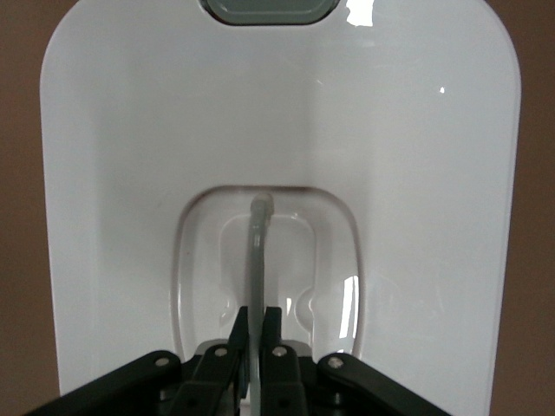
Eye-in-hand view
The estimated depth of pixel 72,74 from the camera is 16.0 cm.
Along the camera's viewing axis, pixel 263,38 is 15.1 cm out.
Looking through the camera, pixel 141,212 is about 17.0 cm away.
Looking through the camera, pixel 146,160 is about 16.5 cm away.
